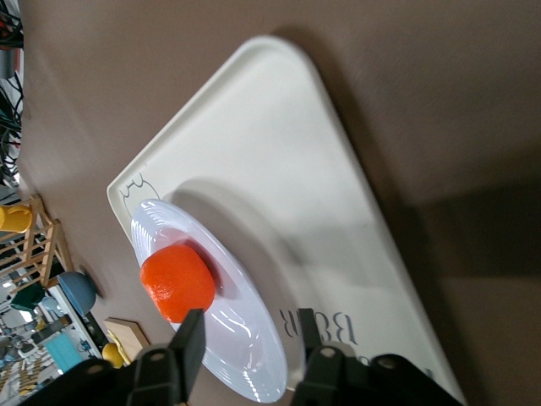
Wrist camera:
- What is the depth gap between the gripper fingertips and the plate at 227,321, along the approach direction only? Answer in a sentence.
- Along where the gripper points, the separation between its tips and the plate at 227,321 is 14.4 cm.
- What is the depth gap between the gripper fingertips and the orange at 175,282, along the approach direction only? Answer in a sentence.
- Along where the gripper points, the separation between its tips and the orange at 175,282 is 10.6 cm.
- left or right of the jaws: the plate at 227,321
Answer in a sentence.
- Relative to the gripper, the plate at 227,321 is on the left.
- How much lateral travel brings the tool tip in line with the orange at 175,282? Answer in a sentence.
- The lateral offset of the orange at 175,282 from the gripper fingertips is 6.9 cm to the left.
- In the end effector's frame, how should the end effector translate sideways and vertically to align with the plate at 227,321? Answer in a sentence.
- The in-plane displacement from the gripper axis to the plate at 227,321 amounts to 3.1 cm to the left and 7.1 cm down.
